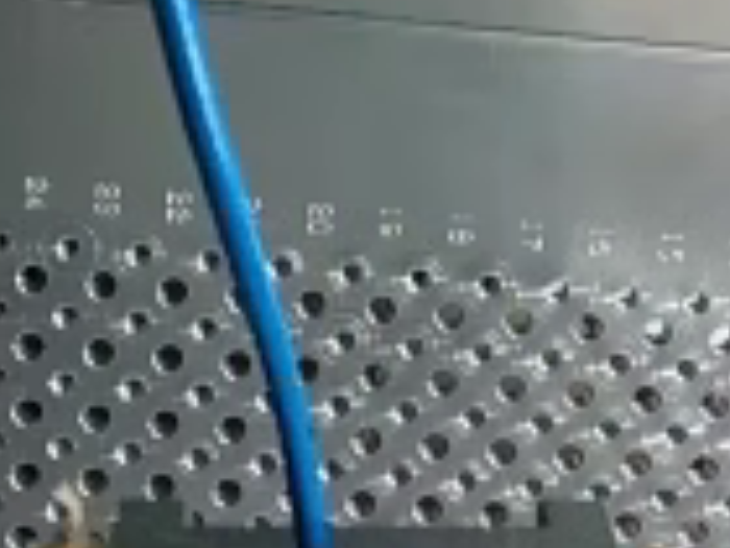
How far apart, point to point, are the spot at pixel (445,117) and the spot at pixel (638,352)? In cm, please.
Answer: That's roughly 8.9 centimeters.
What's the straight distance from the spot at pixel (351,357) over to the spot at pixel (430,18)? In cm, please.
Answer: ~9.8 centimeters
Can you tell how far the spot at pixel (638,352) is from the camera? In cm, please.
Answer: 45.4 centimeters from the camera.
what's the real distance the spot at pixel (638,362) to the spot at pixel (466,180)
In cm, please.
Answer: It comes to 7.4 centimeters.
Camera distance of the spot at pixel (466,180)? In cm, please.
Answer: Depth: 44.0 centimeters.
